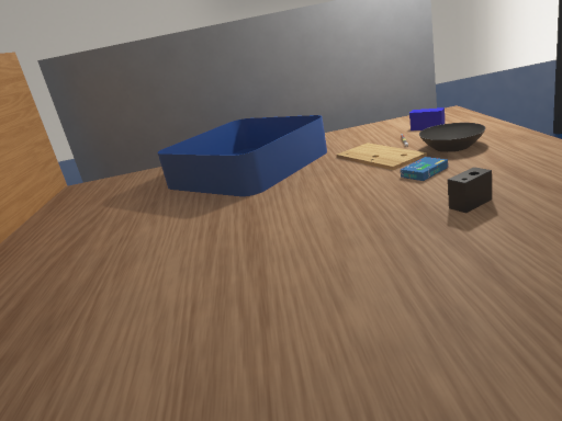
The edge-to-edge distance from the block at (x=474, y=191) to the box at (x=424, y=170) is 4 in.
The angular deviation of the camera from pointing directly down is 68 degrees.
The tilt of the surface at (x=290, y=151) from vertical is 0 degrees.
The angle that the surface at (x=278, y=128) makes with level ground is 90 degrees.
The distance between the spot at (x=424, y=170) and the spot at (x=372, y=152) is 8 in.
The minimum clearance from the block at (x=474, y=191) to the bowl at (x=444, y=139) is 8 in.
